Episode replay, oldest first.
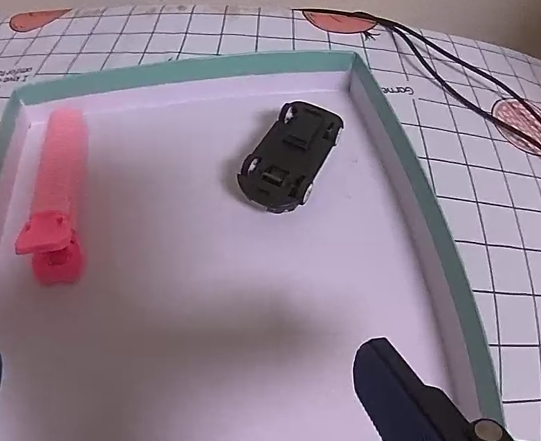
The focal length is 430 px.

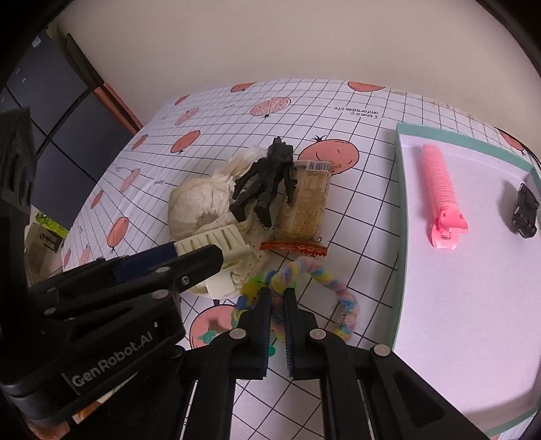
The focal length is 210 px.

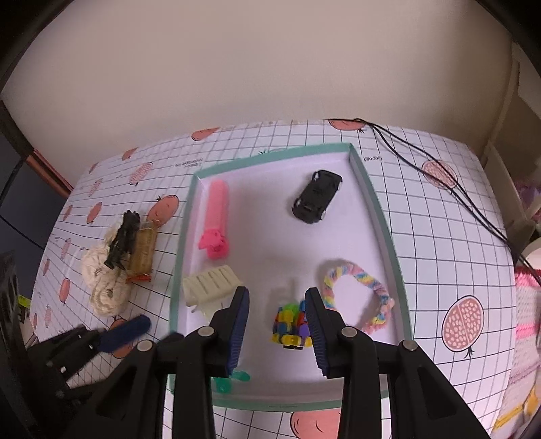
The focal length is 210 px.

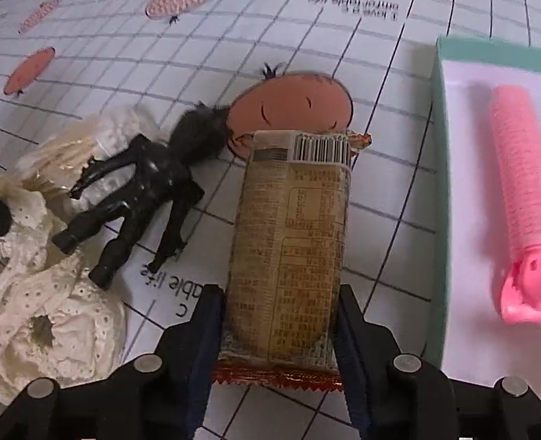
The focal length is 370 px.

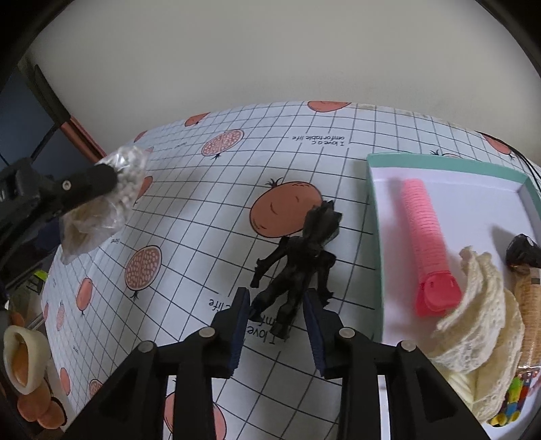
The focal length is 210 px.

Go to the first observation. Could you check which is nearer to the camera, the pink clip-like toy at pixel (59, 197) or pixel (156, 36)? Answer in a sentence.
Between the pink clip-like toy at pixel (59, 197) and pixel (156, 36), the one more in the foreground is the pink clip-like toy at pixel (59, 197).

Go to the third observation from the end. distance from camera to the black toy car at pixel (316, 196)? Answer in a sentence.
Relative to the camera, the black toy car at pixel (316, 196) sits at a depth of 223 mm.

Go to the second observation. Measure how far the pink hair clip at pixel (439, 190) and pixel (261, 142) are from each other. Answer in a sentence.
A straight line from the pink hair clip at pixel (439, 190) to pixel (261, 142) would be 228 mm long.

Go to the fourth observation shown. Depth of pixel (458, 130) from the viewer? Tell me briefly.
The range from the camera to pixel (458, 130) is 162 mm.

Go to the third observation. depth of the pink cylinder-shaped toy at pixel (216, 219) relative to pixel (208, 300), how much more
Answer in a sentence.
From the camera, the pink cylinder-shaped toy at pixel (216, 219) is more distant than pixel (208, 300) by 66 mm.

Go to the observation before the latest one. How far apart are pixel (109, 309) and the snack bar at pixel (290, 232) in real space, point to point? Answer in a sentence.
The estimated distance from the snack bar at pixel (290, 232) to pixel (109, 309) is 90 mm.

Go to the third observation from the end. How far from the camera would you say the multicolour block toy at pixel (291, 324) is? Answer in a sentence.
The estimated depth of the multicolour block toy at pixel (291, 324) from the camera is 160 mm.

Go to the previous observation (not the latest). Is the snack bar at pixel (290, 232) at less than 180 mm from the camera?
yes

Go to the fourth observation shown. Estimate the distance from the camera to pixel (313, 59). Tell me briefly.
The scene depth at pixel (313, 59) is 205 mm.

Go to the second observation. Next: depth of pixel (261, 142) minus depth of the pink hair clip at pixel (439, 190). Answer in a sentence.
Compared with the pink hair clip at pixel (439, 190), pixel (261, 142) is farther from the lens by 136 mm.

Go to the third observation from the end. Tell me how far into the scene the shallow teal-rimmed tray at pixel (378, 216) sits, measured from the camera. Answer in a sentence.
The shallow teal-rimmed tray at pixel (378, 216) has a depth from the camera of 201 mm.

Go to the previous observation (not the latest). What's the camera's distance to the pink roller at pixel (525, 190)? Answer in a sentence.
The camera is separated from the pink roller at pixel (525, 190) by 120 mm.

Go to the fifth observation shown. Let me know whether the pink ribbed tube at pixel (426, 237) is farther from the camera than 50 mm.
yes

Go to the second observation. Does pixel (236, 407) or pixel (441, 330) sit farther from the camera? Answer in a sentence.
Ranking pixel (236, 407) and pixel (441, 330) by depth, the farther comes out as pixel (236, 407).

